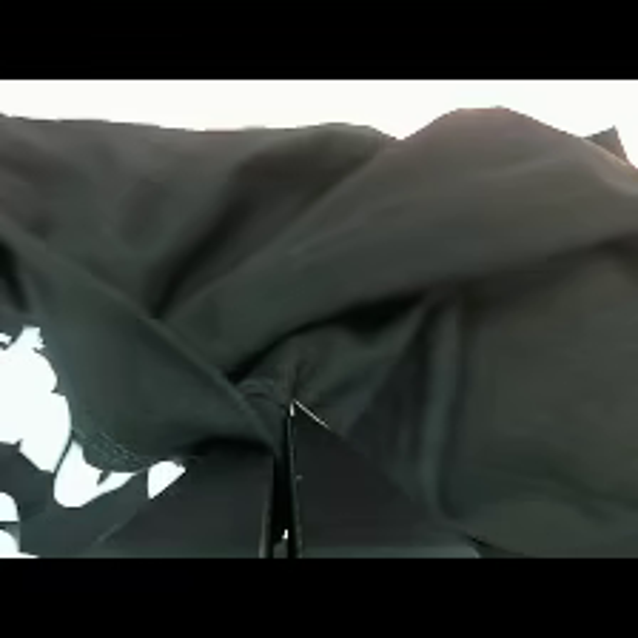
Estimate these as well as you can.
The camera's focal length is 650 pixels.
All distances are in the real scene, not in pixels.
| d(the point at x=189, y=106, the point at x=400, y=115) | 12.6 cm. |
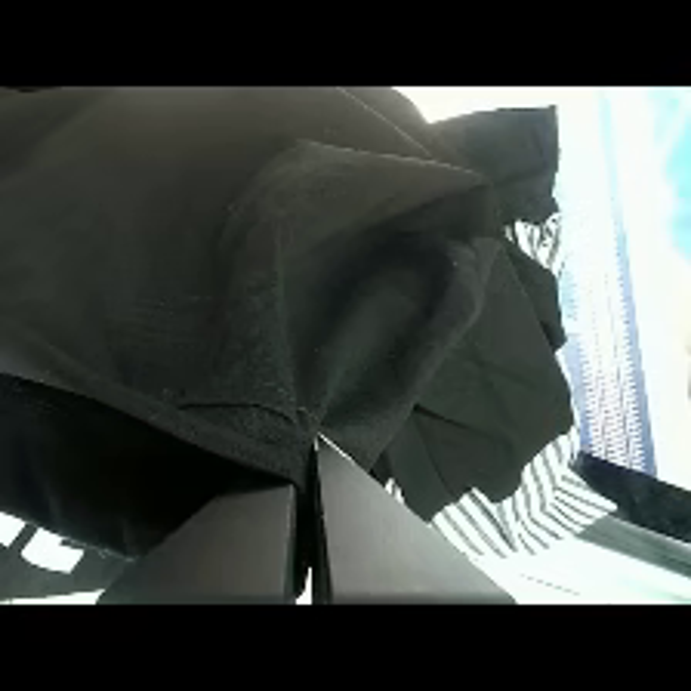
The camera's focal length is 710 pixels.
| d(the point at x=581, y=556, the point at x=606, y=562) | 1.9 cm. |
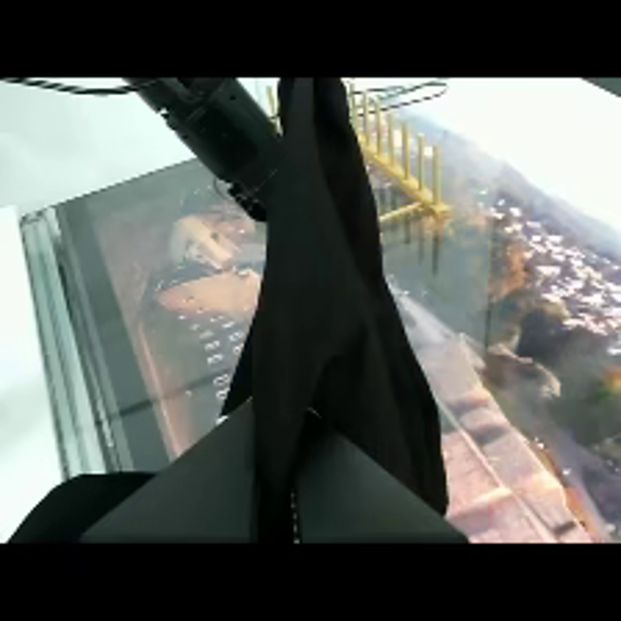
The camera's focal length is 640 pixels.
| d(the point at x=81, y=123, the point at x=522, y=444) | 89.5 cm. |
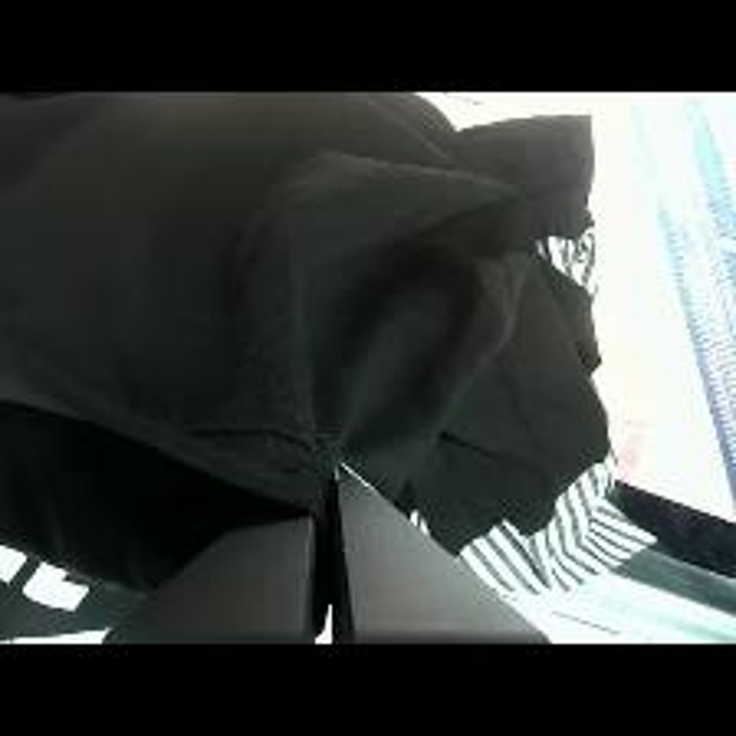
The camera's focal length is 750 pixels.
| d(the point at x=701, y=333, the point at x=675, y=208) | 7.7 cm. |
